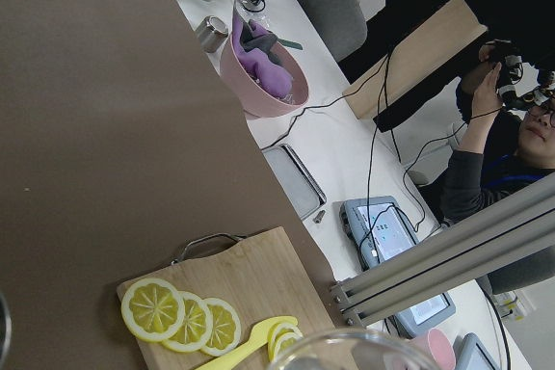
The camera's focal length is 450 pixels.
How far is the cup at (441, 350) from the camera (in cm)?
83.7
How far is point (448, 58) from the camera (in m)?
1.144
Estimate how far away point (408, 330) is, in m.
0.831
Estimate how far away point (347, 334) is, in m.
0.237
